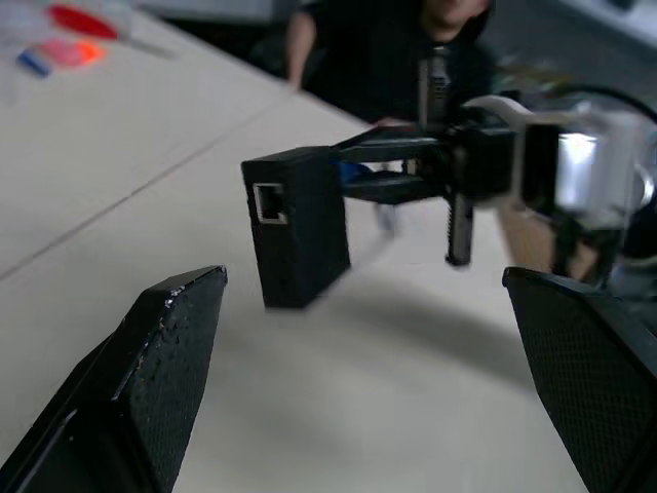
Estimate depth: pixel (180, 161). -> 14.8 in.
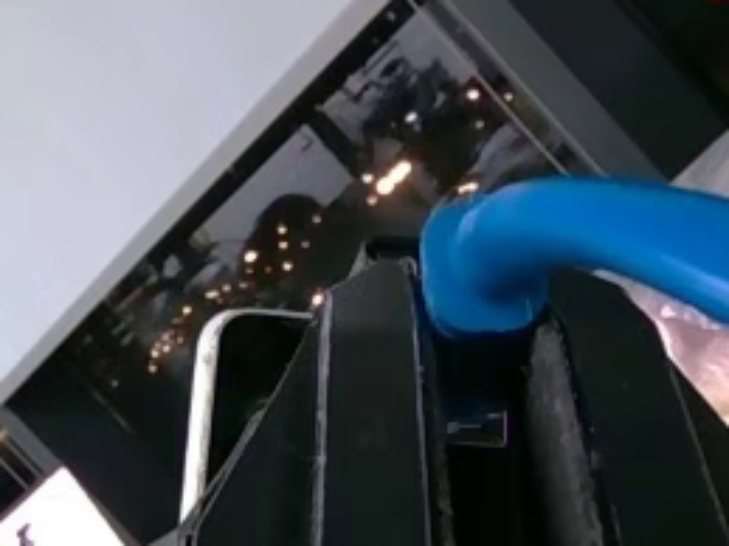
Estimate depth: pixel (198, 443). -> 8.1 in.
